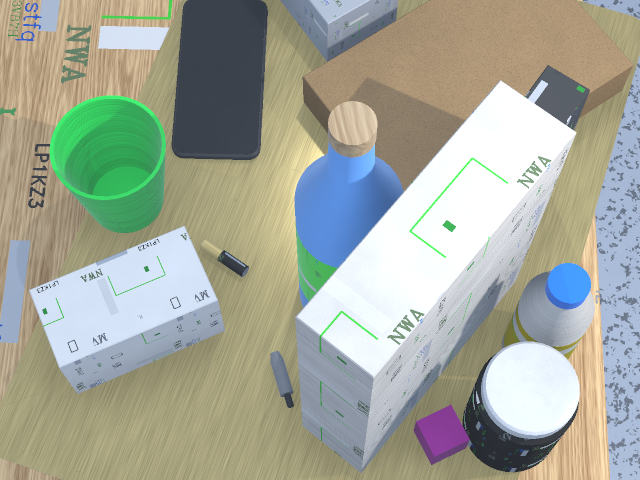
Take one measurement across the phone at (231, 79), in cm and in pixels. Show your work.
Actual size ≈ 7.6 cm
Edges: (177, 76), (263, 81)
Size in pixels = √((263 − 177)² + (81 − 76)²) = 86 px
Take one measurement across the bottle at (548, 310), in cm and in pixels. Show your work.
Actual size ≈ 5.3 cm
Edges: (520, 298), (587, 327)
Size in pixels = √((587 − 520)² + (327 − 298)²) = 73 px
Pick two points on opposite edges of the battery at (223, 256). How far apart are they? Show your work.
Actual size ≈ 4.6 cm
Edges: (202, 242), (246, 272)
Size in pixels = √((246 − 202)² + (272 − 242)²) = 53 px
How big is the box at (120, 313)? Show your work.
Actual size ≈ 12.7 cm
Edges: (50, 343), (207, 278)
Size in pixels = √((207 − 50)² + (343 − 278)²) = 170 px
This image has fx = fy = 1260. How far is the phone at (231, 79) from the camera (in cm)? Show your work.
Distance = focal length × actual size / size in pixels = 1260 × 7.6 / 86 = 111.3 cm
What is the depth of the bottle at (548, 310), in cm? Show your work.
Distance = focal length × actual size / size in pixels = 1260 × 5.3 / 73 = 91.5 cm
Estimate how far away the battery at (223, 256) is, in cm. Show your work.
Distance = focal length × actual size / size in pixels = 1260 × 4.6 / 53 = 109.4 cm
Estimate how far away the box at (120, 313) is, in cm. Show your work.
Distance = focal length × actual size / size in pixels = 1260 × 12.7 / 170 = 94.1 cm
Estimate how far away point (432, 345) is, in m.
0.860
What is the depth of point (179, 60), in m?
1.117
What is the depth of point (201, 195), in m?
1.077
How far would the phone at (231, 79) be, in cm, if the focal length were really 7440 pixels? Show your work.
Distance = focal length × actual size / size in pixels = 7440 × 7.6 / 86 = 657.5 cm
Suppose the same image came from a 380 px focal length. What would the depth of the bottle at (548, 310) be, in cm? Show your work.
Distance = focal length × actual size / size in pixels = 380 × 5.3 / 73 = 27.6 cm
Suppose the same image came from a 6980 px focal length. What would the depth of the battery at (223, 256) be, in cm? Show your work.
Distance = focal length × actual size / size in pixels = 6980 × 4.6 / 53 = 605.8 cm
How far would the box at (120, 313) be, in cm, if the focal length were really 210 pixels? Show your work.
Distance = focal length × actual size / size in pixels = 210 × 12.7 / 170 = 15.7 cm
